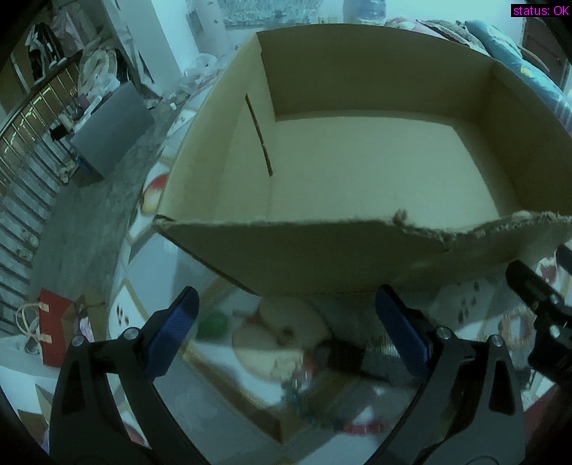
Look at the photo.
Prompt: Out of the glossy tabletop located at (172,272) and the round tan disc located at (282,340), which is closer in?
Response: The round tan disc

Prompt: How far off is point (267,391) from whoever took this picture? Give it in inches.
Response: 4.7 in

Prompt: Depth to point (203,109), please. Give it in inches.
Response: 3.0 in

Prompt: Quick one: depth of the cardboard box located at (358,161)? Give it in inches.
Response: 7.5 in

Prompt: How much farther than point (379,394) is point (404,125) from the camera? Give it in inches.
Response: 4.1 in

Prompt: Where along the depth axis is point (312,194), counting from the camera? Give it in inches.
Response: 7.1 in

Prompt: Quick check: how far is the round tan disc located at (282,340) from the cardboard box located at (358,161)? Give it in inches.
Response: 6.5 in

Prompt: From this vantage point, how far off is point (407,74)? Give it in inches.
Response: 7.0 in

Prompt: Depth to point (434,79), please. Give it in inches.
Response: 6.8 in

